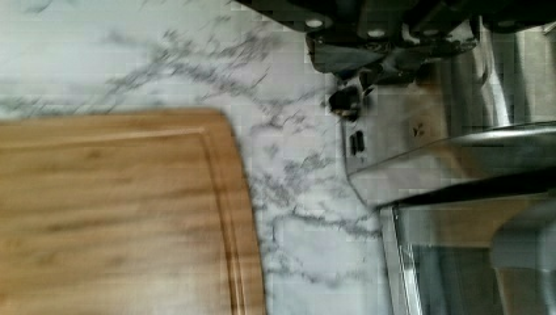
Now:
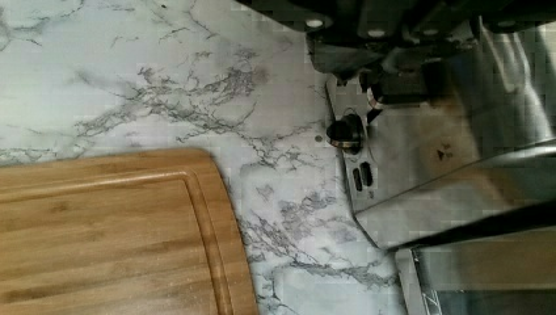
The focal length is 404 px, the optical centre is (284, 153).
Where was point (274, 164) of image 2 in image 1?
[281, 127]
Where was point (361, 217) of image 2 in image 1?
[353, 178]
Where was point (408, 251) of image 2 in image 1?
[390, 210]
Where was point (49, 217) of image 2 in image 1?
[85, 162]
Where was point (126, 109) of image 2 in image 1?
[152, 69]
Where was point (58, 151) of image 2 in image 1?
[91, 106]
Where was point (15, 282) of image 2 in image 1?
[57, 216]
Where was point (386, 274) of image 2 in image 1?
[372, 228]
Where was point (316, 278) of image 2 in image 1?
[311, 228]
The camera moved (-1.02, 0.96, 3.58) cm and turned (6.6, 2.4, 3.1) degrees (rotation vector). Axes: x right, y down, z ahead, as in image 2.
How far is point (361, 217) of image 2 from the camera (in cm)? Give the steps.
In image 1: (353, 178)
Lens distortion: small
With the camera's turn undone = (353, 178) rotated by (-6.6, -2.4, -3.1) degrees = (339, 222)
Disparity in x = 339 - 361 = -22 px
Pixels from centre = 339 - 284 = 55 px
Depth = (focal length * move right - pixels from centre * move ahead) / disparity = (404 * (-1.02) - 55 * 3.58) / (-22) = (-412.08 - 196.9) / (-22) = -608.98 / (-22) = 27.7 cm
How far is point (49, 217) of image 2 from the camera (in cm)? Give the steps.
In image 1: (85, 162)
Lens distortion: small
With the camera's turn undone = (85, 162) rotated by (-6.6, -2.4, -3.1) degrees = (63, 221)
Disparity in x = 63 - 49 = 14 px
Pixels from centre = 63 - 284 = -221 px
Depth = (focal length * move right - pixels from centre * move ahead) / disparity = (404 * (-1.02) - (-221) * 3.58) / 14 = (-412.08 - (-791.18)) / 14 = 379.1 / 14 = 27.1 cm
